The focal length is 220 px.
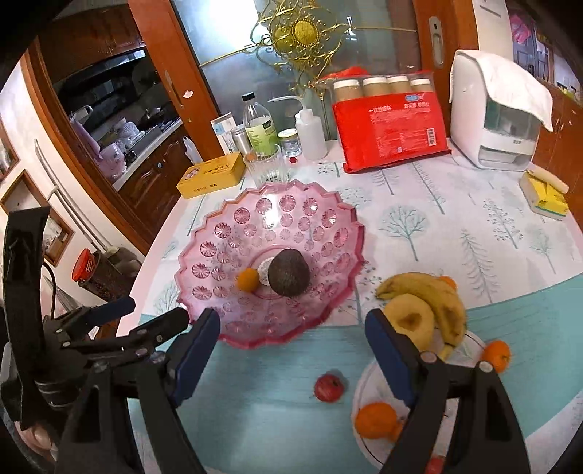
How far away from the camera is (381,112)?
1.181 feet

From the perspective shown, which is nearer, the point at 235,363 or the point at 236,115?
the point at 235,363

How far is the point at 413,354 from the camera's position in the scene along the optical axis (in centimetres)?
7.4

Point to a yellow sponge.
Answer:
(547,197)

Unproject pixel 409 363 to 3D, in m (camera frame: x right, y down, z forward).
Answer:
(0.045, 0.043, 0.070)

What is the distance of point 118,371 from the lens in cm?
5.6

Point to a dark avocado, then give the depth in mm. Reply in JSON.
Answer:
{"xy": [289, 272], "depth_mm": 277}

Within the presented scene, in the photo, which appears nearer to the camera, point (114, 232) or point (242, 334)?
point (242, 334)

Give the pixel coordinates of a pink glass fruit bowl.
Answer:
[328, 226]

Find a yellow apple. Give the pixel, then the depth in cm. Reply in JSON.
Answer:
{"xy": [410, 321], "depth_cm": 20.4}

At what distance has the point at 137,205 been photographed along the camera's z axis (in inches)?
43.52

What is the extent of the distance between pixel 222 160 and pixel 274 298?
42.6cm

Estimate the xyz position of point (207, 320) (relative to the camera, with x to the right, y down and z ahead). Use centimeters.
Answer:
(-4.1, 3.3, 9.8)

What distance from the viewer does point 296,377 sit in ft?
0.805

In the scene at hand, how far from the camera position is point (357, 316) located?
0.276 m

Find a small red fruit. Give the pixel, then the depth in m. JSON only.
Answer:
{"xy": [329, 387], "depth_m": 0.204}

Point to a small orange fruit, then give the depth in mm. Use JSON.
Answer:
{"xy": [248, 280], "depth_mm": 320}

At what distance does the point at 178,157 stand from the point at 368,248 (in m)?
1.676

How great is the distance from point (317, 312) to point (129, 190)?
136.4 centimetres

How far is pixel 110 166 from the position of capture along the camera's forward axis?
3.036 feet

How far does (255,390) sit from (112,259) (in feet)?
4.619

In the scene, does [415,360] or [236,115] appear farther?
[236,115]

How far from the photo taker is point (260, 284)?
0.338 meters
